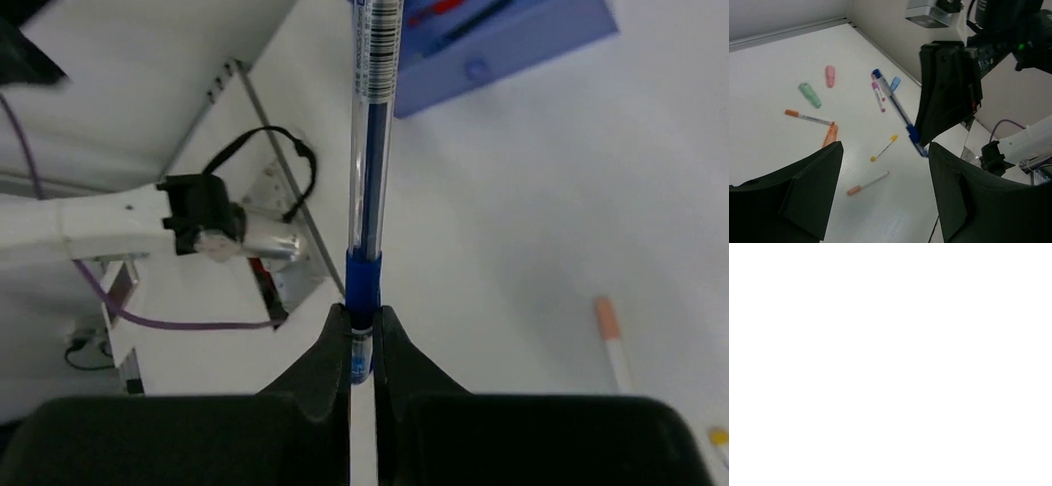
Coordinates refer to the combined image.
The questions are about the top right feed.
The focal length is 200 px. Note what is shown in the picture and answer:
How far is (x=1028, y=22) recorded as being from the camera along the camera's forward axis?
25.6 cm

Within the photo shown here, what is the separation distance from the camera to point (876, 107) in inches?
25.59

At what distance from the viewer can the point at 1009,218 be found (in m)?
0.052

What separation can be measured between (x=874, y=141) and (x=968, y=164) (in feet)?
1.576

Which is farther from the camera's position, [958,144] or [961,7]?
[958,144]

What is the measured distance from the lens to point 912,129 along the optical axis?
0.850ft

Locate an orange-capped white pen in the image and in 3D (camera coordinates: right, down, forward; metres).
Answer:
(854, 190), at (-0.088, 0.160, 0.459)

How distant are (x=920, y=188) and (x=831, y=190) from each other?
46.8 centimetres

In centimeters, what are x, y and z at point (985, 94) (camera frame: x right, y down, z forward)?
(39.2, -11.3, 82.3)

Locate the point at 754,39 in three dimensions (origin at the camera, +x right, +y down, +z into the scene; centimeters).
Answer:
(-40.5, -24.0, 57.6)

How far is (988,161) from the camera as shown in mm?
576

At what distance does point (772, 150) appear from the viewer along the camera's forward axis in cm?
42.8

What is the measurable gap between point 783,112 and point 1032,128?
62.4 cm

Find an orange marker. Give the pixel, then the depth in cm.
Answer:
[831, 135], 50.6 cm

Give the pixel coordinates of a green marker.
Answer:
(809,94)

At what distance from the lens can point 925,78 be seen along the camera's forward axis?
0.260 metres

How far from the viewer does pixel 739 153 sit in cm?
39.7

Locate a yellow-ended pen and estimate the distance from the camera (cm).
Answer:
[883, 148], 56.8 cm

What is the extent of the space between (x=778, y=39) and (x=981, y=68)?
627mm

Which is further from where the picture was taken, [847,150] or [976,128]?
[976,128]
